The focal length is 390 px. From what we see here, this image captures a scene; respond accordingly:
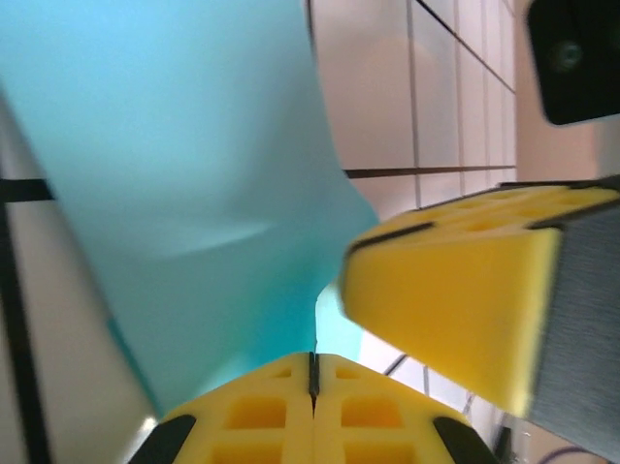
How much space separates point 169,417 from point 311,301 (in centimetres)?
7.9

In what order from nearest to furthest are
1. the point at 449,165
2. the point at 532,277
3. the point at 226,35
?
the point at 532,277, the point at 226,35, the point at 449,165

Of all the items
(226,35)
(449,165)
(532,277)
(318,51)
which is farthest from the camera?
(449,165)

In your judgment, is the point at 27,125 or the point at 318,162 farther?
the point at 318,162

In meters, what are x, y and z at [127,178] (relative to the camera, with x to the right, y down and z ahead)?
(-0.040, -0.012, 0.083)

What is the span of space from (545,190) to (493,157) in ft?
1.130

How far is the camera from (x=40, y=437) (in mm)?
70

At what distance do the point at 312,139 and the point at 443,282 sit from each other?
8.2cm

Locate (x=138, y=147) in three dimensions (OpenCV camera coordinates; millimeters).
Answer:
(-38, -19, 85)

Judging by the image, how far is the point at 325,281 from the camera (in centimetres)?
14.6

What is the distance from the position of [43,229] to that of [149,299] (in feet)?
0.088

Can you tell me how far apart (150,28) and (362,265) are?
7.2 cm

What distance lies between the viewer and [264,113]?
0.118m

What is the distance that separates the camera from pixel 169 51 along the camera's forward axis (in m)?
0.091

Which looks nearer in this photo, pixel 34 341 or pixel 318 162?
pixel 34 341

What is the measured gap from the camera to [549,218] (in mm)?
73

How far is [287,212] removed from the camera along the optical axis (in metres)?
0.128

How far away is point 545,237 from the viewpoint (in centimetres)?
6.6

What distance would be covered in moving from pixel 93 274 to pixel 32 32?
46mm

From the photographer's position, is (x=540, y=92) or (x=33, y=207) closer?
(x=33, y=207)

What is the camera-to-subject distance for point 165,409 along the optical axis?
9.1 cm

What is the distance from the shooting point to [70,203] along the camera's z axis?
0.242 feet

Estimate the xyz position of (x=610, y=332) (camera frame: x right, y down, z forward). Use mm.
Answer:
(55, 18, 69)
